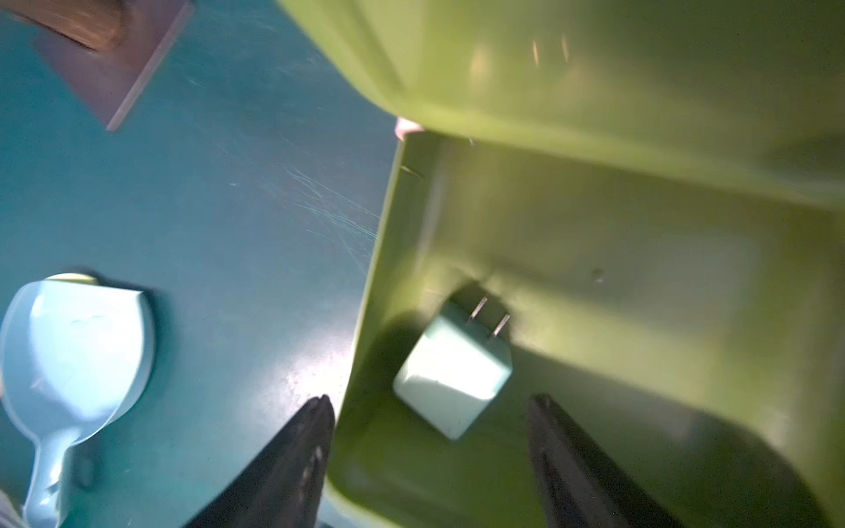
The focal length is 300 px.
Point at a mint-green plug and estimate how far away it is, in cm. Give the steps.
Position in the image: (452, 370)
Opposite edges: (423, 333), (498, 392)
Apparent size = sqrt((498 - 423)^2 + (392 - 333)^2) = 95 px
Actual size: about 4.5 cm
Depth = focal length * actual size / apparent size = 300 * 4.5 / 95 = 14.2 cm
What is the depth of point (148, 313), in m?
0.279
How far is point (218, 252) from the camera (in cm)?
26.9
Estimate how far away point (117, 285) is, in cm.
29.0
